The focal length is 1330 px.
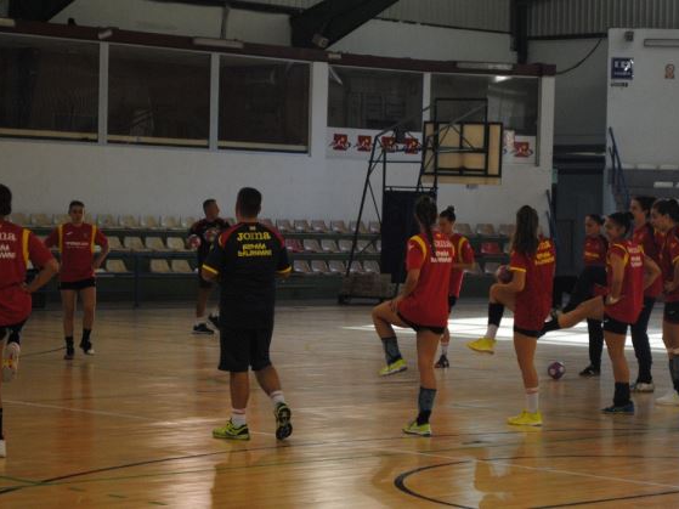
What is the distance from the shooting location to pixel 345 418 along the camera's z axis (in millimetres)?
11344

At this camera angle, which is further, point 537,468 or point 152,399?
point 152,399

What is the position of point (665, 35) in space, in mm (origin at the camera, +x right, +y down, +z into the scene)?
(8474, -5692, 34512)

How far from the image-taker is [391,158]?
106ft

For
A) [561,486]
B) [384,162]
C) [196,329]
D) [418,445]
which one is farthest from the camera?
[384,162]

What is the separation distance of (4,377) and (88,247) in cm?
665

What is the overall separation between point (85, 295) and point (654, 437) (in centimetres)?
794

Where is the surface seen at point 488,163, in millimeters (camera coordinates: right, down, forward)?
(2931, -1787, 26004)

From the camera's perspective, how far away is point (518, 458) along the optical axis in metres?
9.43

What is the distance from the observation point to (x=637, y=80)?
114ft

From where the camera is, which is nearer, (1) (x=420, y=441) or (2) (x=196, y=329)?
(1) (x=420, y=441)

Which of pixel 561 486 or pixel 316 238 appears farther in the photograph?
pixel 316 238

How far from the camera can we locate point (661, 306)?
1233 inches

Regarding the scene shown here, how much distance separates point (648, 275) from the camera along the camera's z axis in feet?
41.0

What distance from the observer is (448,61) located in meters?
32.7

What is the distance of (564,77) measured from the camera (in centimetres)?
3698

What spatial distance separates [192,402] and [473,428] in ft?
9.00

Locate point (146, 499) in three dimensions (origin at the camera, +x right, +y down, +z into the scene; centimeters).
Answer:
(-111, 141, 762)

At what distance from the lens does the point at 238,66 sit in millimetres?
30184

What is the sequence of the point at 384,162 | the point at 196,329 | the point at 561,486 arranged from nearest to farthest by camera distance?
the point at 561,486
the point at 196,329
the point at 384,162

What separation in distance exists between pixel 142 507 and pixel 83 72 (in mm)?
21786

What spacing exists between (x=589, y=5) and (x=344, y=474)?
30.1 metres

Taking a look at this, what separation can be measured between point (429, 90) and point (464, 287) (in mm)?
4932
